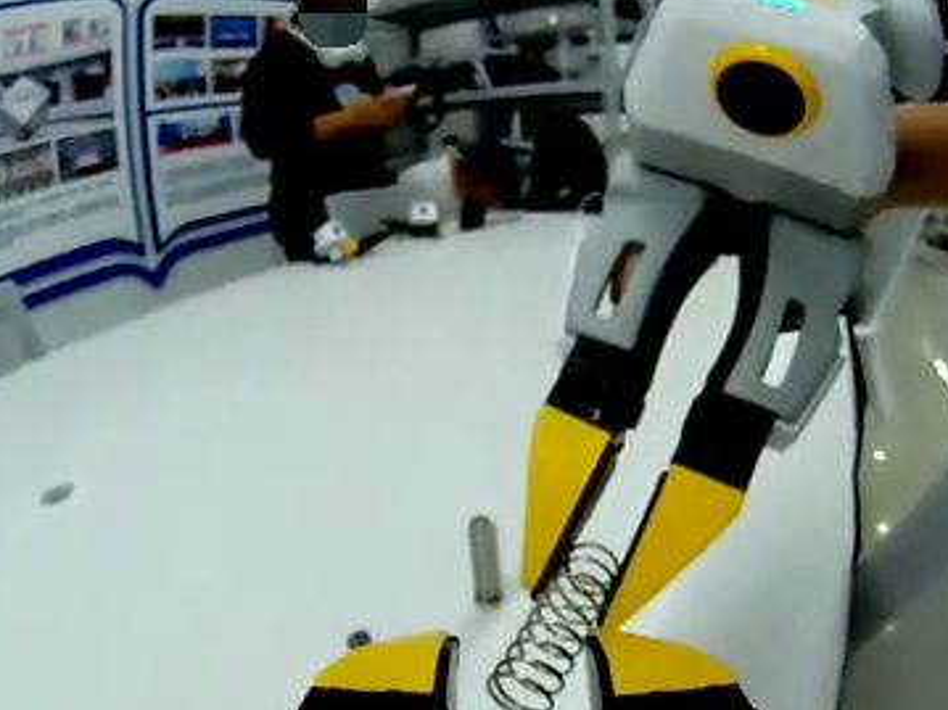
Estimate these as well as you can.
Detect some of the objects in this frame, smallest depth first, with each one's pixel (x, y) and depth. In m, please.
1. grey metal cylinder: [481, 531], 0.280 m
2. white storage box: [458, 40], 2.943 m

